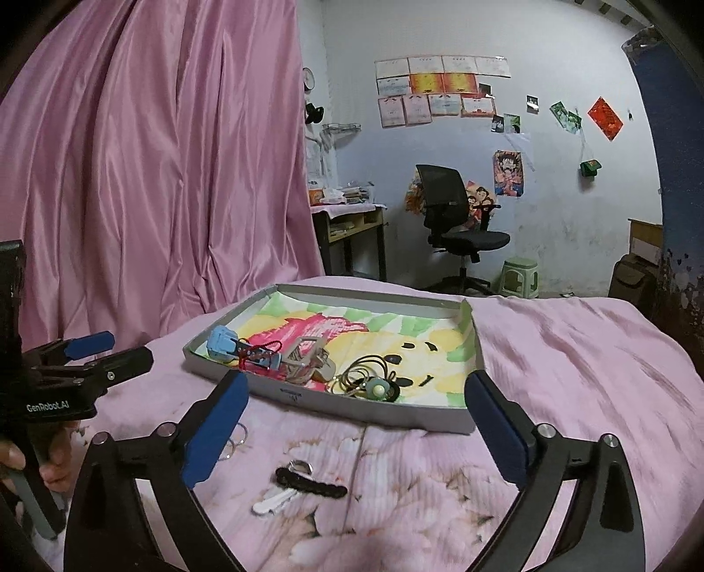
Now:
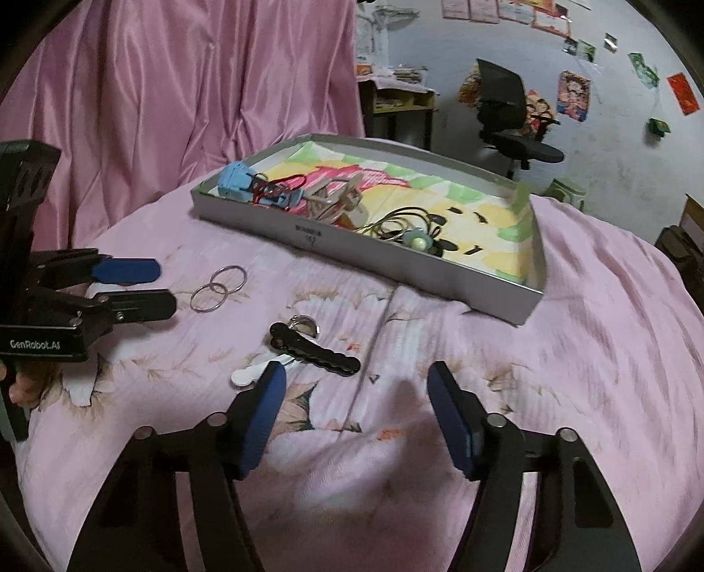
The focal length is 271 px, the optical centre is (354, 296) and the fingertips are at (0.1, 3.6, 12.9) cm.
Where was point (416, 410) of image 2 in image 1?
[392, 514]
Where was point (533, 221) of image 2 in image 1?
[476, 338]
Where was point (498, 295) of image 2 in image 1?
[448, 419]
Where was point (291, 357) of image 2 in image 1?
[295, 490]
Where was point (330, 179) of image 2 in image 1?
[300, 337]
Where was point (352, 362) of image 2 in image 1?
[340, 489]
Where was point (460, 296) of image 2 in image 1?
[417, 425]
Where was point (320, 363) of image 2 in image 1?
[317, 492]
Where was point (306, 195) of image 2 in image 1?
[284, 359]
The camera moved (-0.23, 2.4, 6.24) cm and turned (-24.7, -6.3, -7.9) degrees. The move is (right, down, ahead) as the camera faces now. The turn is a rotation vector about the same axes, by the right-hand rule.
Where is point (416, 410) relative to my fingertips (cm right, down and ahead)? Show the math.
Same point in image 1: (392, 514)
Lens distortion: too large to triangulate
Estimated depth ≈ 12.1 cm
Right of the camera ≈ 3.1 cm
Down from the camera ≈ 5.5 cm
Offset = (right, down, depth) - fingertips = (3.1, 5.5, 12.1) - (0.1, 3.6, 12.9) = (3.0, 1.9, -0.8) cm
Between the fingers? maybe
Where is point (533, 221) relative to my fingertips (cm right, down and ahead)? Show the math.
Same point in image 1: (476, 338)
Lens distortion: too large to triangulate
Estimated depth ≈ 23.5 cm
Right of the camera ≈ 19.3 cm
Down from the camera ≈ -8.1 cm
Offset = (right, down, depth) - fingertips = (19.3, -8.1, 23.5) - (0.1, 3.6, 12.9) = (19.2, -11.7, 10.6) cm
Between the fingers? no
